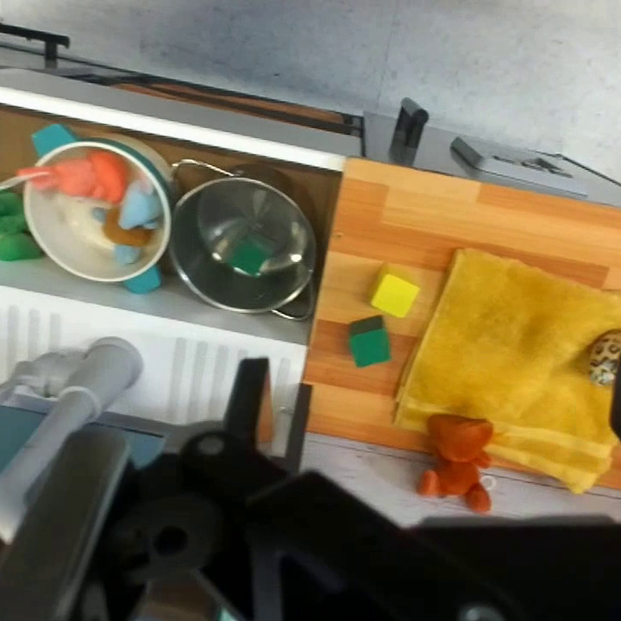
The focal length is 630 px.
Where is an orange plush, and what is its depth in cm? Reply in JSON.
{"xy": [461, 441], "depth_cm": 52.0}
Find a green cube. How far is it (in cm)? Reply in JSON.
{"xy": [369, 342], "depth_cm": 52.6}
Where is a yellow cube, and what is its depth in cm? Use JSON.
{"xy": [396, 295], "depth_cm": 50.3}
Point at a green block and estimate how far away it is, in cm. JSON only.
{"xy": [248, 256], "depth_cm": 59.6}
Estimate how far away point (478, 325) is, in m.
0.522
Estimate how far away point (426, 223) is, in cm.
49.8
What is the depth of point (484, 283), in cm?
50.9
